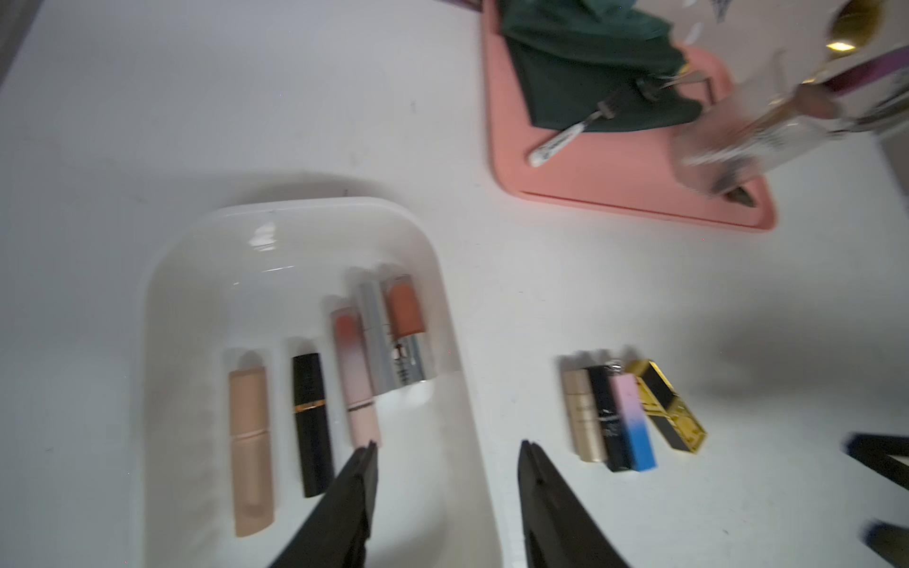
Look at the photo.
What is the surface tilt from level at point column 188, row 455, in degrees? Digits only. 82
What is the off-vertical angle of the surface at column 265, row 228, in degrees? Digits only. 10
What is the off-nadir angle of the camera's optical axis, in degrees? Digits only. 23
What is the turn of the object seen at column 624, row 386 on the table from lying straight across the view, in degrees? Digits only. 81
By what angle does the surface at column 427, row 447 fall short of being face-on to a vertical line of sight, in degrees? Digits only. 1
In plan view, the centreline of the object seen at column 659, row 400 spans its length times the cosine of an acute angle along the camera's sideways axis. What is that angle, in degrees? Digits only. 53
